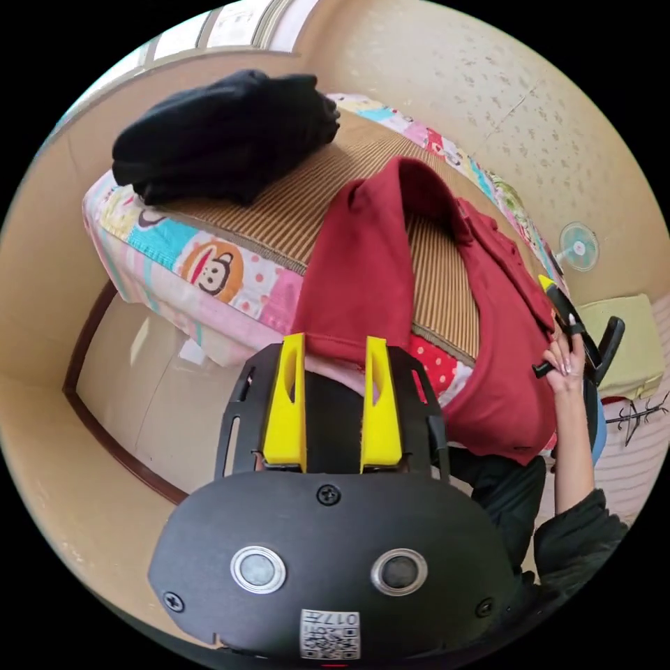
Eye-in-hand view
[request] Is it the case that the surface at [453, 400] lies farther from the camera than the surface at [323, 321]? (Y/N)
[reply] Y
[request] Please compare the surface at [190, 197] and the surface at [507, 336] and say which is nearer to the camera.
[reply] surface at [190, 197]
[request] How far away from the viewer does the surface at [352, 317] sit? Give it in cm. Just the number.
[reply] 20.0
